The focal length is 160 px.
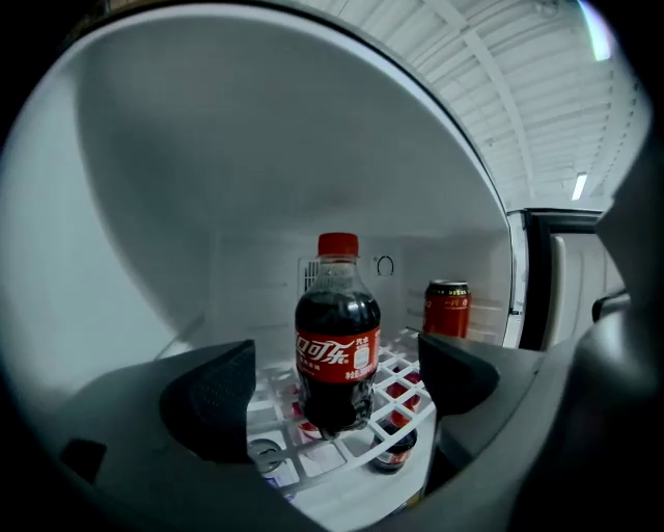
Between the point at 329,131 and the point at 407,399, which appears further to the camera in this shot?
the point at 407,399

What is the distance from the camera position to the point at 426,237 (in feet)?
0.816

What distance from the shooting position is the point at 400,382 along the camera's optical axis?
14.4 centimetres

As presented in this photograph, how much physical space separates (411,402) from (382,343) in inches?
5.25

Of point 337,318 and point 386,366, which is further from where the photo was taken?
point 386,366

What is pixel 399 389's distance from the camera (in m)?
0.138

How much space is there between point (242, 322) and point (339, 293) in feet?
0.504

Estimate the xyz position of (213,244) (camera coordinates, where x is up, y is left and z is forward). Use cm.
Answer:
(2.3, 13.9, 15.4)

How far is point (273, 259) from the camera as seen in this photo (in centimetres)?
19.5

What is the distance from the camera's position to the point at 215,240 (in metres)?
0.155

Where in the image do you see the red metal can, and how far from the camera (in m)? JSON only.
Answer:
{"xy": [448, 309], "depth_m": 0.166}

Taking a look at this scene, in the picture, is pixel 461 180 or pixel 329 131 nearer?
pixel 329 131

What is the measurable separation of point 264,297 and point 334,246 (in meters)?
0.138

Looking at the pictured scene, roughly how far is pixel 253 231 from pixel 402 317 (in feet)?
1.034

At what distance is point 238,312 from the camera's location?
171mm

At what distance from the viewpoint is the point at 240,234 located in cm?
17.1

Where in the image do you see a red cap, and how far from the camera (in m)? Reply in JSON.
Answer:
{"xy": [338, 245], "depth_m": 0.099}

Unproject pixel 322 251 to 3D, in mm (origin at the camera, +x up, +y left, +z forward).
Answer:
(8, 8, 101)

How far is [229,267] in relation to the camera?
0.167 m
